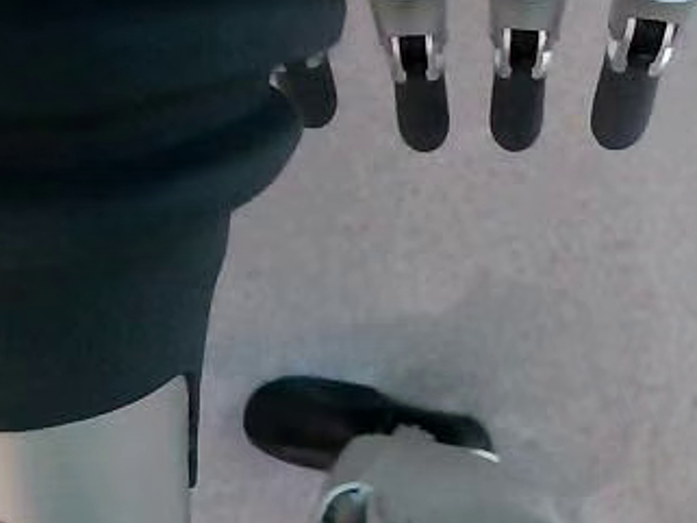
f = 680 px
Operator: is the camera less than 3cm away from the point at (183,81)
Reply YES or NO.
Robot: NO
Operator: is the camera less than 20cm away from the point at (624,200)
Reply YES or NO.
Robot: NO
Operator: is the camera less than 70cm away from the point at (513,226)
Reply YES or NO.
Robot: YES
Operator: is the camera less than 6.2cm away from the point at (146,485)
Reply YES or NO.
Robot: NO
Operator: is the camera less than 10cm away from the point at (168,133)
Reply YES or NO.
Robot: YES
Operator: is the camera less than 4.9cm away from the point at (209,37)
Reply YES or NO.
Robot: NO
